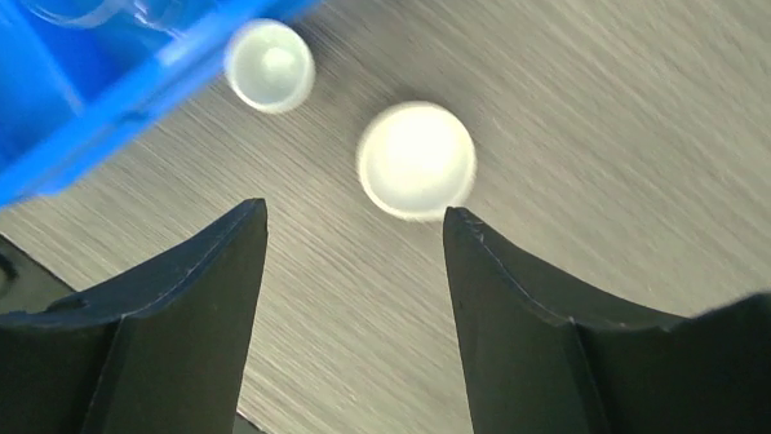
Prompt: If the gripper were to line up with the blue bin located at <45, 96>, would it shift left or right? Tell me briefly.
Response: left

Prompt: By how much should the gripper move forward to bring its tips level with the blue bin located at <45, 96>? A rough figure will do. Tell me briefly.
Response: The blue bin located at <45, 96> is 14 centimeters ahead.

